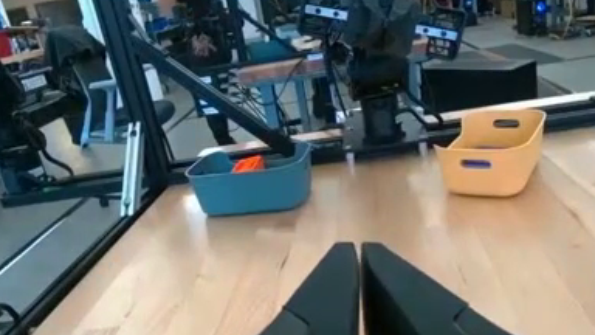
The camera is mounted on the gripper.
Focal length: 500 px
What's the distance to the point at (x=209, y=189) from the camera position? I'd estimate 615 millimetres.
Looking from the camera, how much further away is the point at (x=175, y=30) than the point at (x=420, y=200)? Close to 1457 millimetres.
What depth does the camera see the point at (x=82, y=129) at? Maybe 3011 millimetres.
How far is the point at (x=163, y=258) from where the picture was taken? It's about 555 millimetres away.
